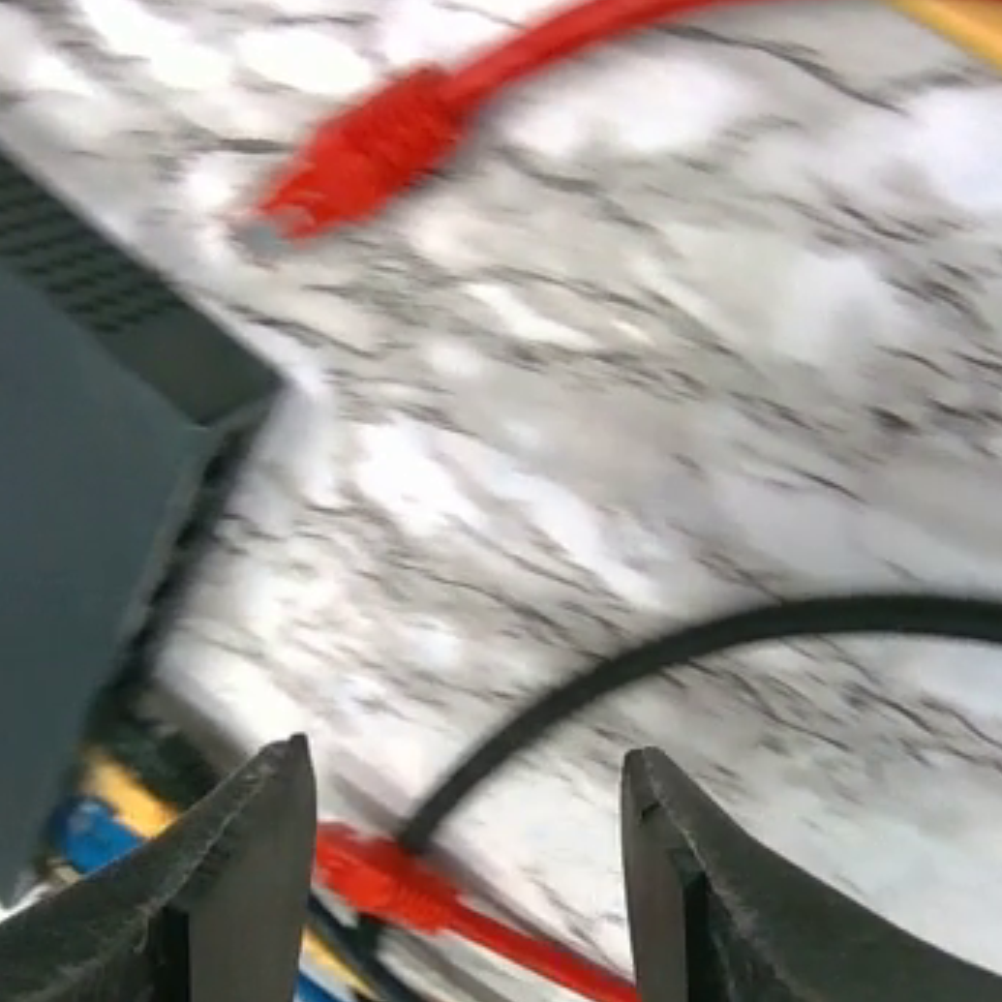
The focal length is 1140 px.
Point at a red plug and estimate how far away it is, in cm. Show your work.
Position in the image: (376, 149)
Endpoints: (332, 116), (392, 195)
Apparent size = sqrt((392 - 332)^2 + (195 - 116)^2) = 99 px
Real size ≈ 1.3 cm
Distance from the camera = focal length * real size / apparent size = 1140 * 1.3 / 99 = 15.0 cm
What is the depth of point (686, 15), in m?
0.142
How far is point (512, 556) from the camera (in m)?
0.191
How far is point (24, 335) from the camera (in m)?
0.182
